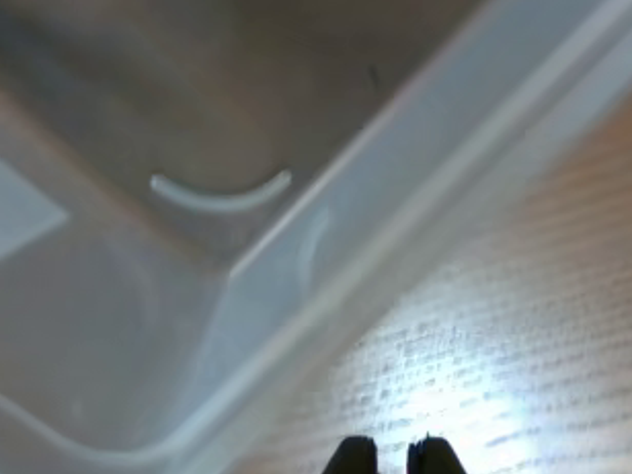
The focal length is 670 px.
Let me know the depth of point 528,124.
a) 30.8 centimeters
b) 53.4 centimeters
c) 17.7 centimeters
c
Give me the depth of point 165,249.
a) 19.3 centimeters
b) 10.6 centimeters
a
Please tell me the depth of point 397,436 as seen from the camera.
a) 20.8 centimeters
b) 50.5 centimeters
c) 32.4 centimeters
a
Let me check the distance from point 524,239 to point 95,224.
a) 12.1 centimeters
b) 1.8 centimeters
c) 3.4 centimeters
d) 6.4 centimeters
a
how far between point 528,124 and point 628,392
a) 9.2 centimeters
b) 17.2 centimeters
a
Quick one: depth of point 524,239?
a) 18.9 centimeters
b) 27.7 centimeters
a
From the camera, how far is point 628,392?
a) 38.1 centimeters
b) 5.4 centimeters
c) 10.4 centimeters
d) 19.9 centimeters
d
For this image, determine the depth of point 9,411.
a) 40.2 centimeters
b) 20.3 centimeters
b
